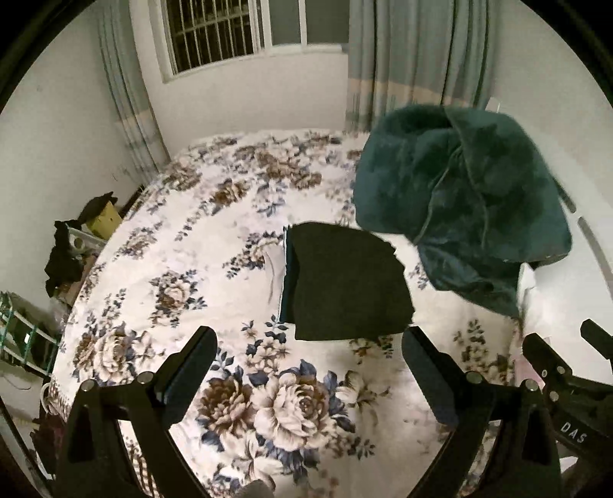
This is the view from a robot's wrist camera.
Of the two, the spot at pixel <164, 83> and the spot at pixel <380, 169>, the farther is the spot at pixel <164, 83>.
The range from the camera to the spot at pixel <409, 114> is 32.8 inches.
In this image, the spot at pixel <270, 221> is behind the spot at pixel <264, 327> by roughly 9.4 inches.
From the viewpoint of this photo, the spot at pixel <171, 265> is 29.3 inches away.
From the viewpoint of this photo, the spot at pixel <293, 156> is 43.8 inches away.
